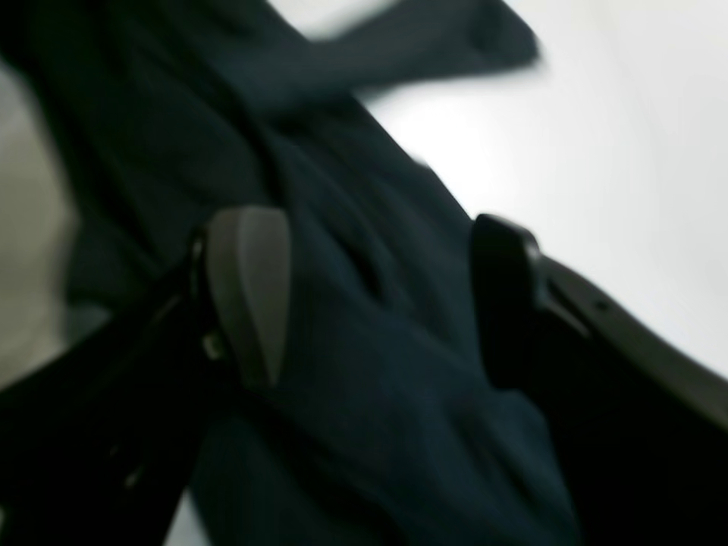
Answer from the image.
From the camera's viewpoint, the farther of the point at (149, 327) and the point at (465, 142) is the point at (465, 142).
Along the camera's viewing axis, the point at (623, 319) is 3 in out.
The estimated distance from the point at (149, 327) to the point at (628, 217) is 9 in.
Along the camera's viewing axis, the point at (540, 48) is 10 in out.
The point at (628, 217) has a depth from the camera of 8 in.
